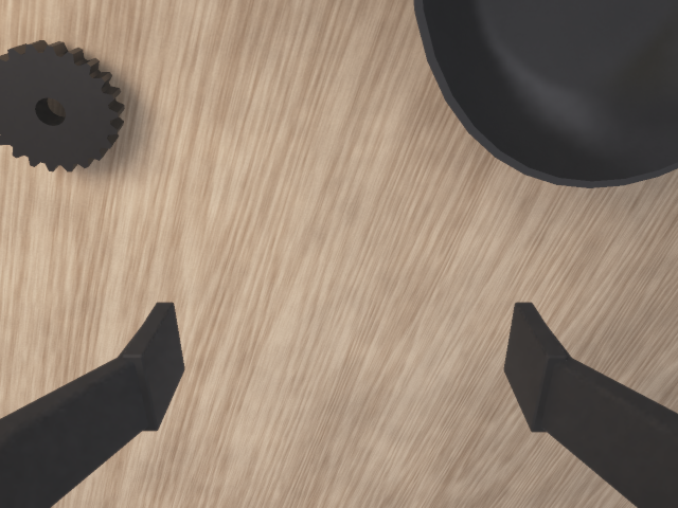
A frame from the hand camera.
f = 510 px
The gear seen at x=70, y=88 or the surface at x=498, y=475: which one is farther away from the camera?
surface at x=498, y=475
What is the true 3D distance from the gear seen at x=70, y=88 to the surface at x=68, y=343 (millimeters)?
125
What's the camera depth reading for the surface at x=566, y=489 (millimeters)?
381
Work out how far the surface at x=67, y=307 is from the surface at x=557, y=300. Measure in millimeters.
256
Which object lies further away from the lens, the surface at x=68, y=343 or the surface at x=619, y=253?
surface at x=619, y=253
